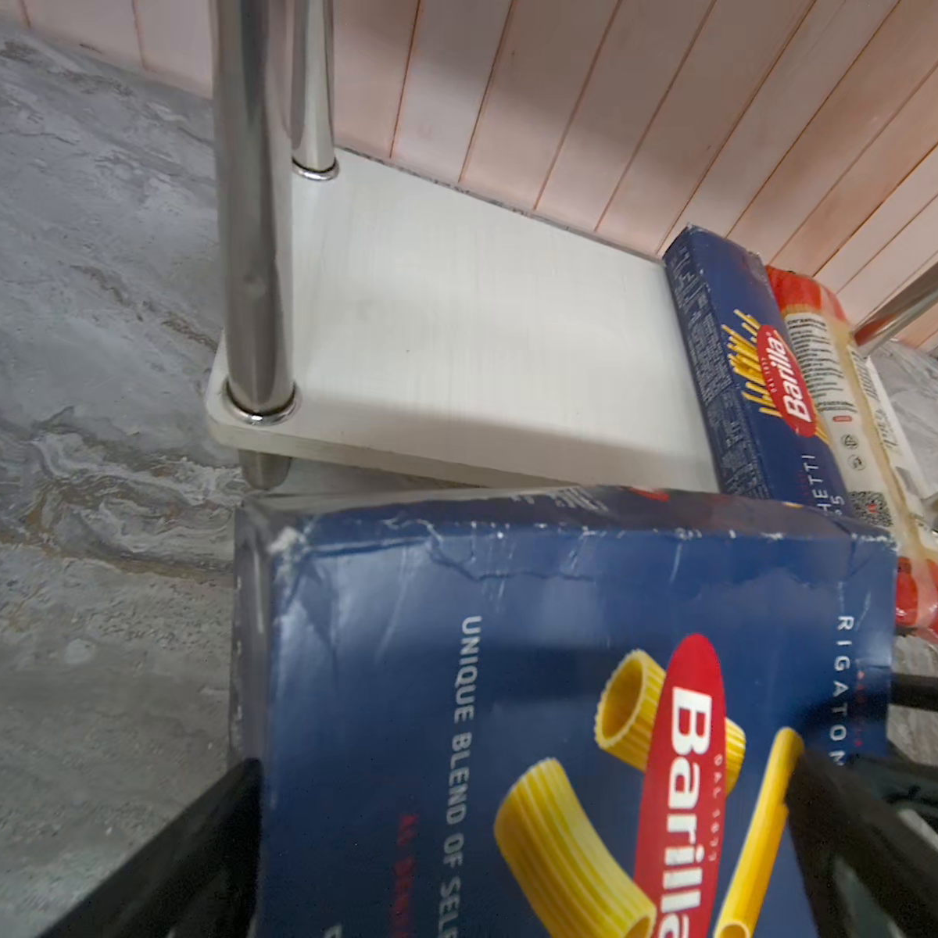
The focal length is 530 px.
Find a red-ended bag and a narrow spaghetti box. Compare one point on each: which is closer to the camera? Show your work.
Red-ended bag: at (851, 423), depth ≈ 36.2 cm
Narrow spaghetti box: at (738, 381), depth ≈ 32.3 cm
Compare the depths: 32.3 < 36.2
Closer: narrow spaghetti box
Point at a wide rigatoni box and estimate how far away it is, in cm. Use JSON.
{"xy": [527, 608], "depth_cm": 10.3}
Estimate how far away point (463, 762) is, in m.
0.096
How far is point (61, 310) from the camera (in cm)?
27.9
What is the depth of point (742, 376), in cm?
32.6
